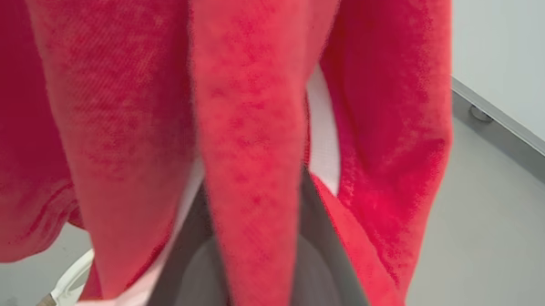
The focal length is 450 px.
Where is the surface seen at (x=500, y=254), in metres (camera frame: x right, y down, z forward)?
(0.291, 0.129, 0.606)

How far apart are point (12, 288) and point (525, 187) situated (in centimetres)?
69.1

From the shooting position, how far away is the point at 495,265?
59.7 centimetres

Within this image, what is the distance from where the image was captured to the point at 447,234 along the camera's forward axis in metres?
0.615

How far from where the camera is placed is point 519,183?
67.7 centimetres

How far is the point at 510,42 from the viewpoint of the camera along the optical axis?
54.7 cm

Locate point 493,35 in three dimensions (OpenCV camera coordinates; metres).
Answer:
(0.272, -0.146, 0.558)

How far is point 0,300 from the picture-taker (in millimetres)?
500

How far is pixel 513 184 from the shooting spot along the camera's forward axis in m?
0.676

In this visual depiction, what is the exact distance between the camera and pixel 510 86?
579mm

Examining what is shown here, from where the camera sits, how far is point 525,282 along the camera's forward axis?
1.927 ft

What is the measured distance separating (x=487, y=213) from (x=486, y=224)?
1.7cm

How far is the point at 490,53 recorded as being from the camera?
575 millimetres

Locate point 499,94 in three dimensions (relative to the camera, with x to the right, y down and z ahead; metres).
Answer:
(0.295, -0.077, 0.597)
